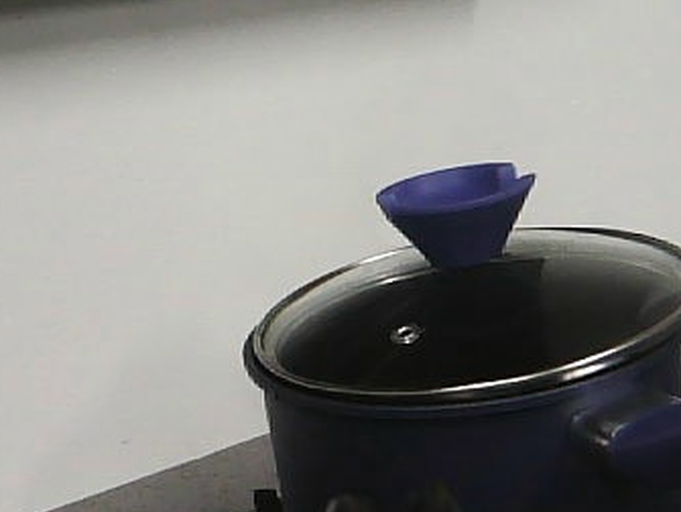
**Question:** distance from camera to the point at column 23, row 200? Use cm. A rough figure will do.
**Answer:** 55 cm

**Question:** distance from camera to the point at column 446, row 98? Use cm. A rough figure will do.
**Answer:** 66 cm

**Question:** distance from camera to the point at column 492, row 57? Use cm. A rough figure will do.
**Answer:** 67 cm

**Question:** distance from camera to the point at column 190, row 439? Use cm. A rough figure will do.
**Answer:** 63 cm

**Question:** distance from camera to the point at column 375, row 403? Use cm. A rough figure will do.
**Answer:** 31 cm

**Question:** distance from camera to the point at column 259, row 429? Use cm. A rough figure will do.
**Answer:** 65 cm

